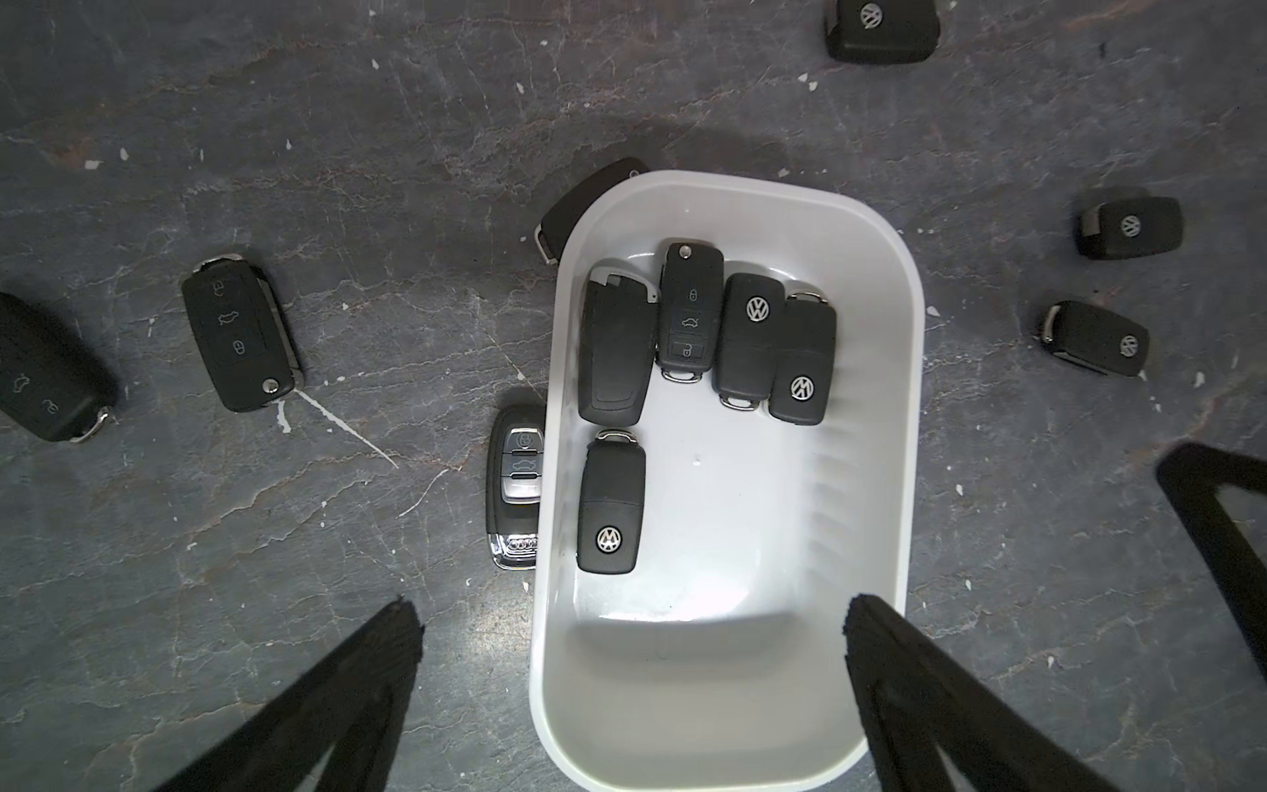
Prompt: What depth does the camera see the plain black key at [754, 292] at?
a) 235 mm
b) 870 mm
c) 453 mm
d) 122 mm
Response: a

Prompt: What size is the black car key at [231, 306] along its longest edge?
a) 68 mm
b) 101 mm
Response: a

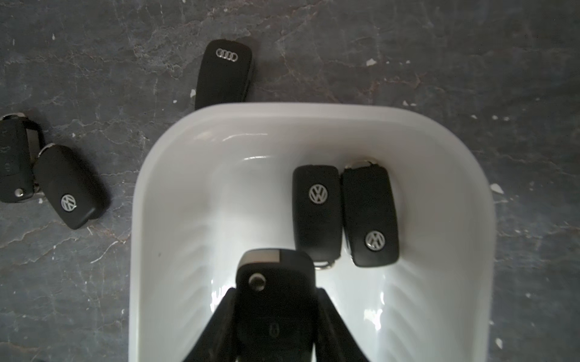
Prompt: What depth does the camera see the black car key at [371, 230] at?
a) 269 mm
b) 132 mm
c) 31 mm
d) 64 mm
Response: b

